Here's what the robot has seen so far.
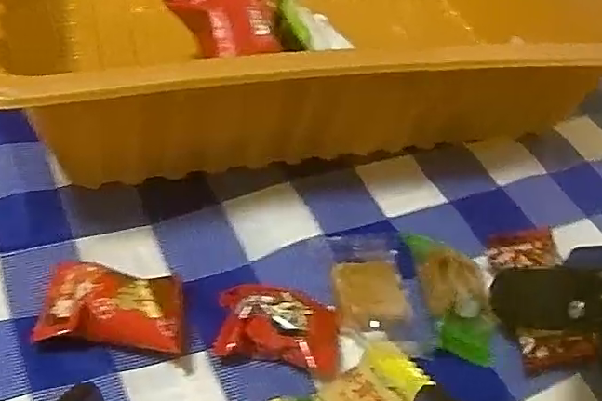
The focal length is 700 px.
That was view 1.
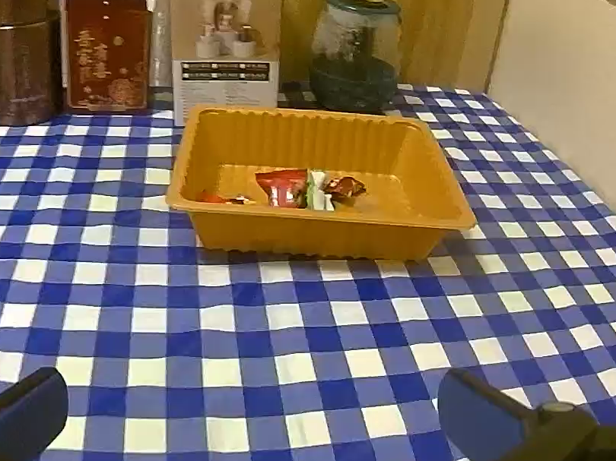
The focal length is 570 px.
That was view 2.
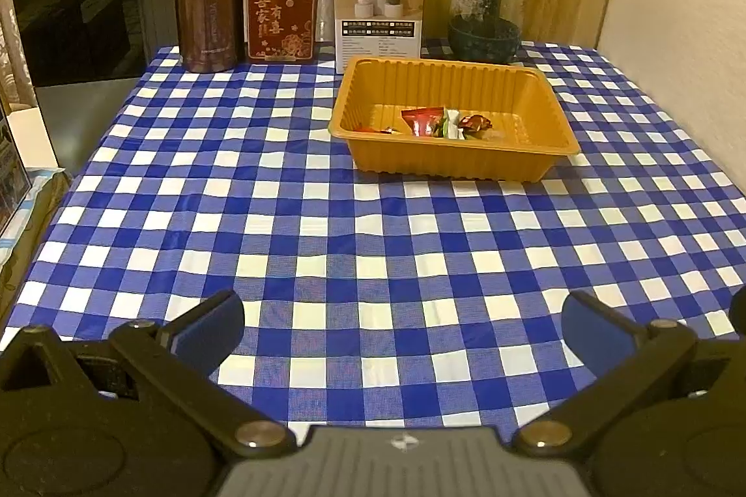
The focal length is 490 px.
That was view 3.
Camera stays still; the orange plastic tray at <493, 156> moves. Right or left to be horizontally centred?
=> left
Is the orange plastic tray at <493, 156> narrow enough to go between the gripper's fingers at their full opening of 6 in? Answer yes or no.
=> no
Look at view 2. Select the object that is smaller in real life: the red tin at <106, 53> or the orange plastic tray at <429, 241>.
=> the red tin
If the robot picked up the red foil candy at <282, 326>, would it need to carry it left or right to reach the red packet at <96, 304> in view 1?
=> left
